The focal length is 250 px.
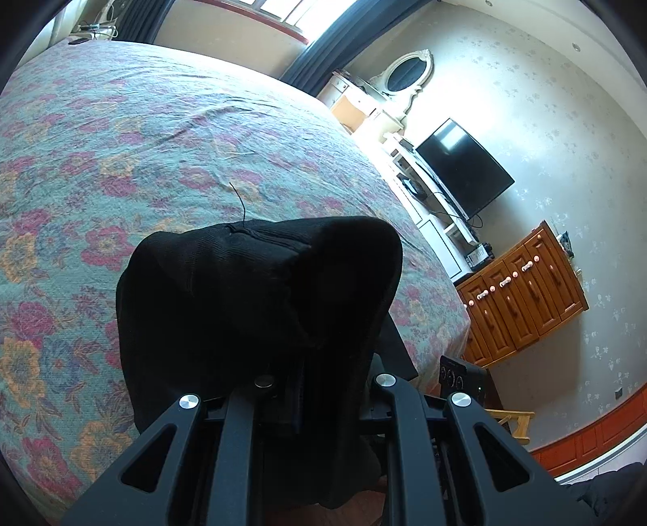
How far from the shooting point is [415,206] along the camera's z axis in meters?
1.765

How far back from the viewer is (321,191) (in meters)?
0.620

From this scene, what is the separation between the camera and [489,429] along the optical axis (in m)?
0.047

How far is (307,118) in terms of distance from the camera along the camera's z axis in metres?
0.974

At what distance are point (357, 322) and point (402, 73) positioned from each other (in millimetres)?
3352

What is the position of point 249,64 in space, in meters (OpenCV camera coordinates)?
(-0.881, -2.432, 2.109)

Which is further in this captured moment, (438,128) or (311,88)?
(311,88)

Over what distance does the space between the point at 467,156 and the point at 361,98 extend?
1283mm

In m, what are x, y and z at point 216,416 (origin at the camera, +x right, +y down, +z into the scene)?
(-0.034, 0.047, 0.064)

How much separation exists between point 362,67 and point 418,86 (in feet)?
3.096

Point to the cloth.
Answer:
(259, 316)

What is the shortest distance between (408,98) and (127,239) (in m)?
2.918

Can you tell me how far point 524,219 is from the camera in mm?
1513

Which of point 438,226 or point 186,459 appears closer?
point 186,459

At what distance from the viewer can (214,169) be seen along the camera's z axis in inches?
16.74

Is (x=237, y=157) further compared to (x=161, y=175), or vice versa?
(x=237, y=157)

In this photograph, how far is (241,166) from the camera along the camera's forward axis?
479 mm

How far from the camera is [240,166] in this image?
1.572ft
